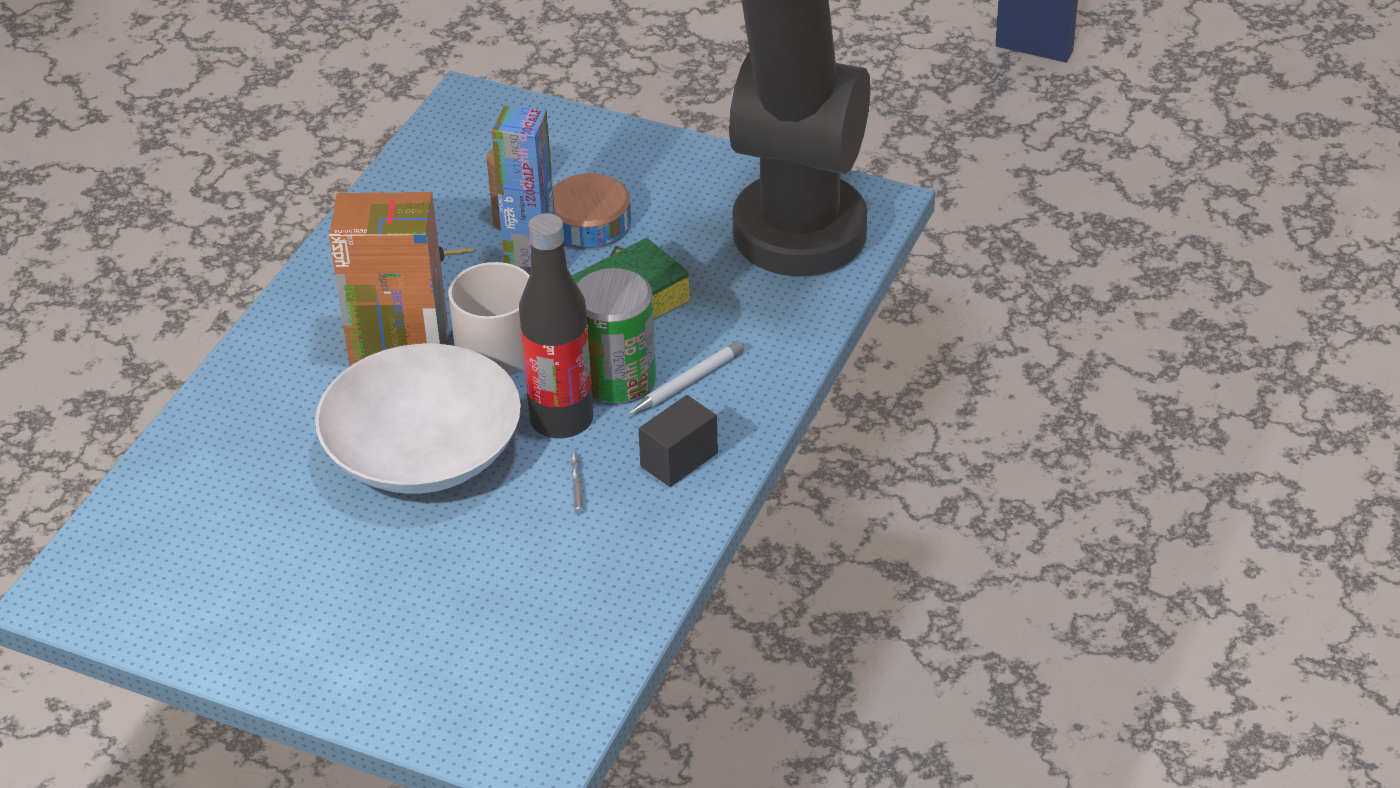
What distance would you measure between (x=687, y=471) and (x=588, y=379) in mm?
125

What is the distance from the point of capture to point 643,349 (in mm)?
2355

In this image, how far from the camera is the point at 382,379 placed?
2378 millimetres

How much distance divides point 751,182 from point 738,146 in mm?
180

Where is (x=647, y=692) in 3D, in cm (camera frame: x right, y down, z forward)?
(-4.4, 25.2, 214.9)

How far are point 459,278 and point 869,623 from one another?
846mm

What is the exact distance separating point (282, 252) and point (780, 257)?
125.7 centimetres

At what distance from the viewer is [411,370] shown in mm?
2385

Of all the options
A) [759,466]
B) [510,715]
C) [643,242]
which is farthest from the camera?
[643,242]

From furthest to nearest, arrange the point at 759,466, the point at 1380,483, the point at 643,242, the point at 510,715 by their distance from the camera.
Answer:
the point at 1380,483 → the point at 643,242 → the point at 759,466 → the point at 510,715

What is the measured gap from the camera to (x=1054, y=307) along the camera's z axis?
3.44m

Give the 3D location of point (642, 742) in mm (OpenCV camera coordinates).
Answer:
(-66, 398, 2911)

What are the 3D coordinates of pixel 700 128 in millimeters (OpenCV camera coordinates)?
(1, -391, 3752)

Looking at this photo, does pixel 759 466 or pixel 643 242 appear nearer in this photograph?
pixel 759 466

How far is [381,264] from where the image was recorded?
2.35 m

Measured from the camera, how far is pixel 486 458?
2267 mm

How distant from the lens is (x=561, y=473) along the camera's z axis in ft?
7.62

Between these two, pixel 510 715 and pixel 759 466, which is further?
pixel 759 466

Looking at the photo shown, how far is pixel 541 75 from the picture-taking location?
3.86m

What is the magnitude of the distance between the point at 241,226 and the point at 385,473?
137.3 centimetres

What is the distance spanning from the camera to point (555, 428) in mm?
2348

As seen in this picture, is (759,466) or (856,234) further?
(856,234)

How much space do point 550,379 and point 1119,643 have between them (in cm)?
98.8
